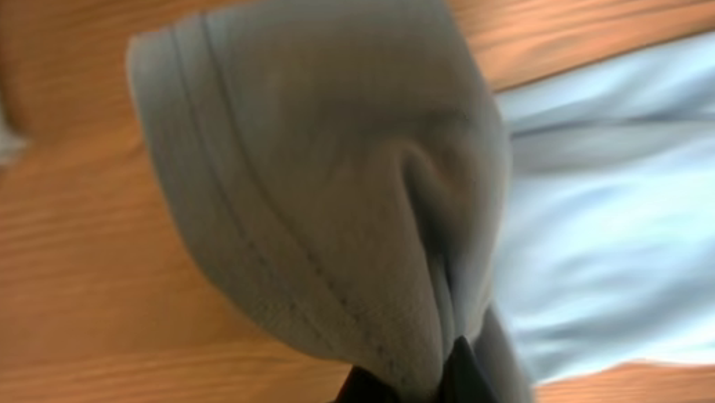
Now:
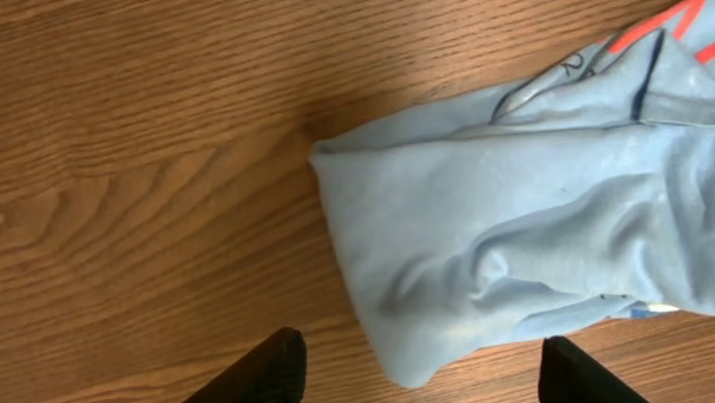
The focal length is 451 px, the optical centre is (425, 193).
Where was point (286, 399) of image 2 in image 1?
on the gripper
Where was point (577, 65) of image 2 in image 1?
out of view
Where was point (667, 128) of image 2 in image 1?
out of view
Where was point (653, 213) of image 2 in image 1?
out of view
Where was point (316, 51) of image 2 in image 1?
out of view
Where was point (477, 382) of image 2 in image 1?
[713, 397]
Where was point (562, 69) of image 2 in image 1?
out of view
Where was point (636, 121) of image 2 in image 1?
out of view
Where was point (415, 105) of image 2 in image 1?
out of view
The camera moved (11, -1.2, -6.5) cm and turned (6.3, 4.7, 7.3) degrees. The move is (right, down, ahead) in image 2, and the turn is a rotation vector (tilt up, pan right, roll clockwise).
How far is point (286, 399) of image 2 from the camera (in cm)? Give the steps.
Same point in image 1: it moves with the camera, so can't triangulate
Estimated depth: about 8.4 cm
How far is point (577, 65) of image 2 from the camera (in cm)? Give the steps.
Same point in image 1: out of view, so can't triangulate
Estimated depth: about 24.2 cm
